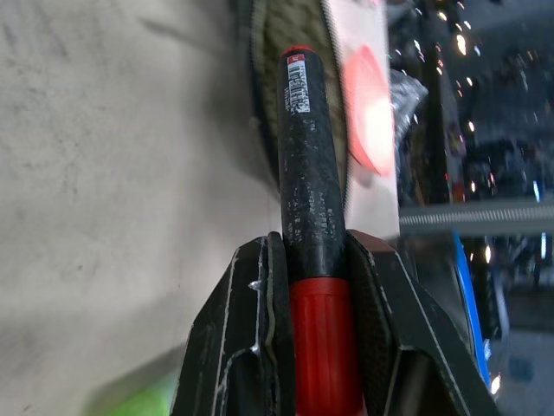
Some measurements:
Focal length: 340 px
| less depth (the point at column 104, row 77 vs the red marker at column 310, row 208) | the red marker at column 310, row 208 |
| camera depth of the point at column 339, row 380 | 7 centimetres |
| closer to viewer the point at column 155, row 29 vs the point at column 87, row 146 | the point at column 87, row 146 |
| the red marker at column 310, row 208 ↔ the point at column 104, row 77 distance | 13 centimetres |
